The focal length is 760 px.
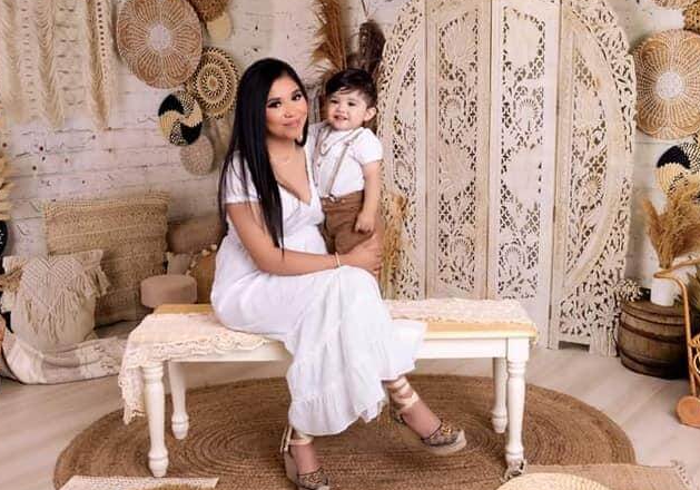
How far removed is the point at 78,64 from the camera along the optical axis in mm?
4422

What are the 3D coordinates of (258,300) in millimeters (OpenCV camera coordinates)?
(-314, 189, 2655)

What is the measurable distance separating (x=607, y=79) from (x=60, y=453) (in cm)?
298

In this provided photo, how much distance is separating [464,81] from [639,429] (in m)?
1.99

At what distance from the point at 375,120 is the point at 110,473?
251 cm

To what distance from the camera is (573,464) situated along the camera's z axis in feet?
9.31

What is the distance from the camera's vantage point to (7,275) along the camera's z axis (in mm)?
4004

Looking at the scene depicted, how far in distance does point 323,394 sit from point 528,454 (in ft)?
3.04

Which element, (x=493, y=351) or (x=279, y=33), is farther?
(x=279, y=33)

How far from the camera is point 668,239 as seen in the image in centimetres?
349

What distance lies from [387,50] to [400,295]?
1.43 m

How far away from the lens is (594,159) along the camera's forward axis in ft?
12.5

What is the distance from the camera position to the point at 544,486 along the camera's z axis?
8.74ft

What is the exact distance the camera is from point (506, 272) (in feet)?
13.5

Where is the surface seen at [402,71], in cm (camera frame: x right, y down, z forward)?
(30, -98, 429)

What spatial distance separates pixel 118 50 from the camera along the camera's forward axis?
4.56m

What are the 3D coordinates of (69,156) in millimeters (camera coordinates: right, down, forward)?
(-1625, -516, 4464)

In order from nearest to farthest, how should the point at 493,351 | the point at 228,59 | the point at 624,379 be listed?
the point at 493,351
the point at 624,379
the point at 228,59

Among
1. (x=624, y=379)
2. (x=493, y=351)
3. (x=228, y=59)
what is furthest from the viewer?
(x=228, y=59)

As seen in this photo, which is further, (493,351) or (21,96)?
(21,96)

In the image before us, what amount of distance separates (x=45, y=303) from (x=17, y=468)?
1.24 metres

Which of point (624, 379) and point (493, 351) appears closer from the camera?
point (493, 351)

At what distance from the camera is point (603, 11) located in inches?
144
